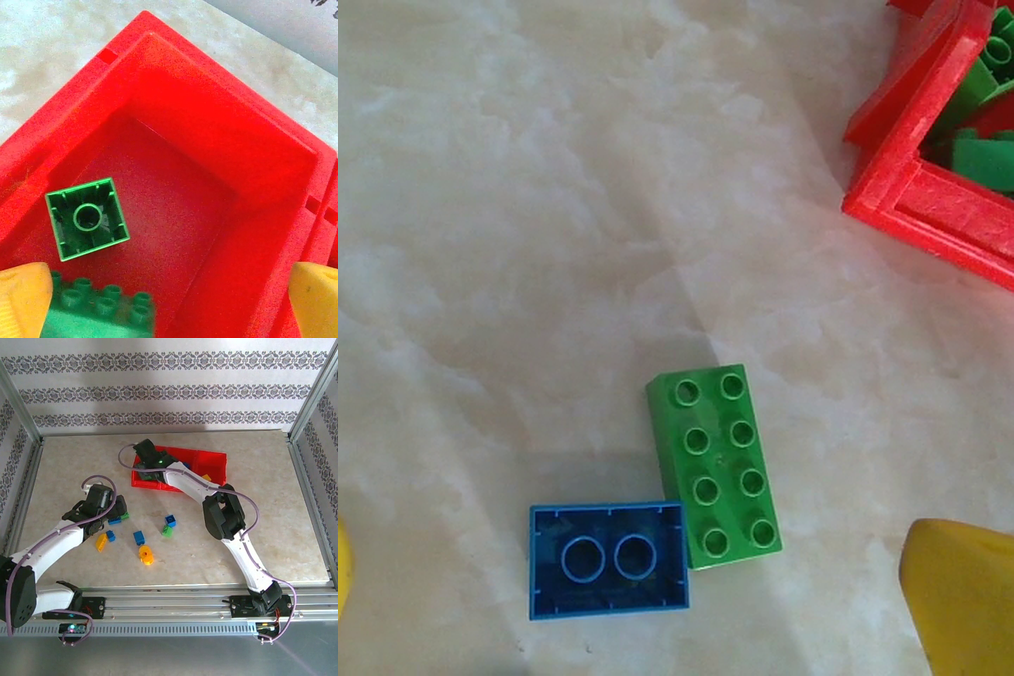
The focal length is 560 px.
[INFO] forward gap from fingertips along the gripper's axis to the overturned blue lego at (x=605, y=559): 0.053m
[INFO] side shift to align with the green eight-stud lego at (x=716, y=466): right by 0.029m
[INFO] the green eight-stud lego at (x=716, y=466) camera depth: 0.181m
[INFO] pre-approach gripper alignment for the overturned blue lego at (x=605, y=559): left by 0.006m / down by 0.061m
